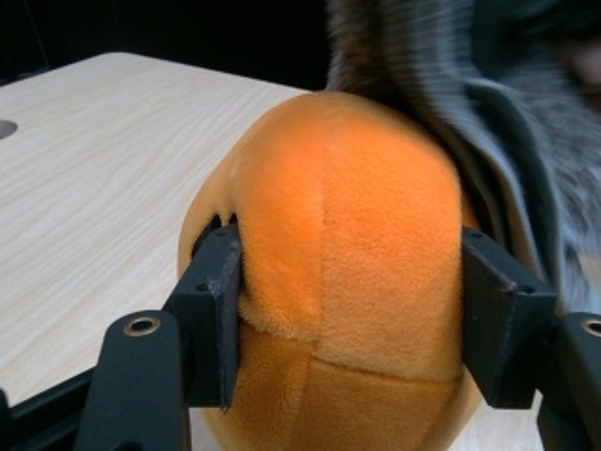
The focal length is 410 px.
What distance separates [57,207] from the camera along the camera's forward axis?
290 millimetres

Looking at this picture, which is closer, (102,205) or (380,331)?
(380,331)

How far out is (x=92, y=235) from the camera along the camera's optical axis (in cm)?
26.9

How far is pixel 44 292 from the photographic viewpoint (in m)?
0.231

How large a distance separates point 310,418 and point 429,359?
0.027 m

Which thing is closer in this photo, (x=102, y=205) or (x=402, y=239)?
(x=402, y=239)

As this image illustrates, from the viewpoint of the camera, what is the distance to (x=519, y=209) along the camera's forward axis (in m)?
0.121

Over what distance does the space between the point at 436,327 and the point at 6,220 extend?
0.299 metres

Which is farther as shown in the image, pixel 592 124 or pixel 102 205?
pixel 102 205

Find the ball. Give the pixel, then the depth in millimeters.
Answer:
[342,273], 81 millimeters

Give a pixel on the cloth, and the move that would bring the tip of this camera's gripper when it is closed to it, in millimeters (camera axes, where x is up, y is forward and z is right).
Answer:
(511, 139), offset (31, 5, 50)

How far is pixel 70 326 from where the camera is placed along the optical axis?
214mm

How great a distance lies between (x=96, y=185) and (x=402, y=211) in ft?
0.954

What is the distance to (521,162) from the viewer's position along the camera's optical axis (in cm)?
11.9

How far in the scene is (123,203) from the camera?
297 mm

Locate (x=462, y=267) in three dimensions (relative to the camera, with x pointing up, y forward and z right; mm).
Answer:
(-9, 87, 35)

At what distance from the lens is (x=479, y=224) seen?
0.114 meters

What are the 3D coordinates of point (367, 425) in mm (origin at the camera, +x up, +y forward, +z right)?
(-41, 82, 14)

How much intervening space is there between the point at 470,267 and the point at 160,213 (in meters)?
0.247
